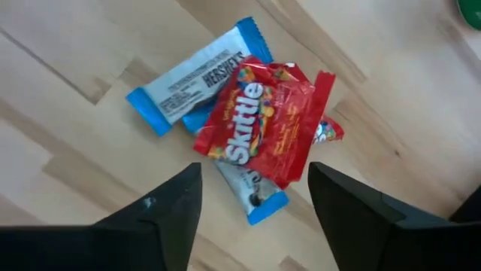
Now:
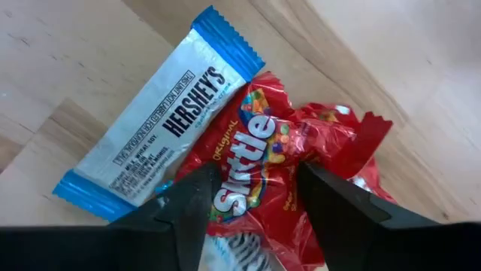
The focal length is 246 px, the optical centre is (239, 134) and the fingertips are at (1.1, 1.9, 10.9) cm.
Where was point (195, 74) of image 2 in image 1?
[230, 52]
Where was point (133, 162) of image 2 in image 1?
[178, 93]
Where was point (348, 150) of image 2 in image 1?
[312, 99]
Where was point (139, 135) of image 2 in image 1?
[187, 78]
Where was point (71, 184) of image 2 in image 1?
[137, 95]
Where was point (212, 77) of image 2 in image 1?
[238, 57]
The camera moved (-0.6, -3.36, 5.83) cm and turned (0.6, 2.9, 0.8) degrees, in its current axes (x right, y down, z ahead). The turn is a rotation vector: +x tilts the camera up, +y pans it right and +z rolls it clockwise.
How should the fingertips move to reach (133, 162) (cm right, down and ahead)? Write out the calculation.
Same point in image 1: (178, 93)
Lens distortion: small
With the camera's turn undone = (178, 93) rotated by (-0.6, -2.9, -0.8) degrees = (164, 96)
Disparity in y = 96 - 162 = -66 px
Pixels from centre = 96 - 134 = -38 px
Depth = (focal length * move down - pixels from centre * move ahead) / disparity = (246 * (-3.36) - (-38) * 5.83) / (-66) = (-826.56 - (-221.54)) / (-66) = -605.02 / (-66) = 9.2 cm
Right of the camera = (x - centre x) * depth / focal length = (133 - 239) * 9.2 / 246 = -4.0 cm
Down from the camera = (y - centre y) * depth / focal length = (162 - 134) * 9.2 / 246 = 1.0 cm
From the fingertips = (right, down, depth) - fingertips = (-4.0, 1.0, 9.2) - (1.1, 1.9, 10.9) = (-5.1, -0.9, -1.7) cm
Between the fingers? no
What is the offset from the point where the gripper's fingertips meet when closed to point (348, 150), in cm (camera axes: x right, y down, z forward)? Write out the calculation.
Same point in image 1: (312, 99)
Lens distortion: small
With the camera's turn undone = (312, 99) rotated by (-0.6, -2.9, -0.8) degrees = (298, 101)
Disparity in x = 298 - 348 = -50 px
Pixels from centre = 298 - 239 = 59 px
Depth = (focal length * move right - pixels from centre * move ahead) / disparity = (246 * (-0.6) - 59 * 5.83) / (-50) = (-147.6 - 343.97) / (-50) = -491.57 / (-50) = 9.8 cm
Right of the camera = (x - centre x) * depth / focal length = (348 - 239) * 9.8 / 246 = 4.3 cm
Down from the camera = (y - centre y) * depth / focal length = (150 - 134) * 9.8 / 246 = 0.6 cm
From the fingertips = (right, down, depth) - fingertips = (4.3, 0.6, 9.8) - (1.1, 1.9, 10.9) = (3.2, -1.3, -1.1) cm
Between the fingers? maybe
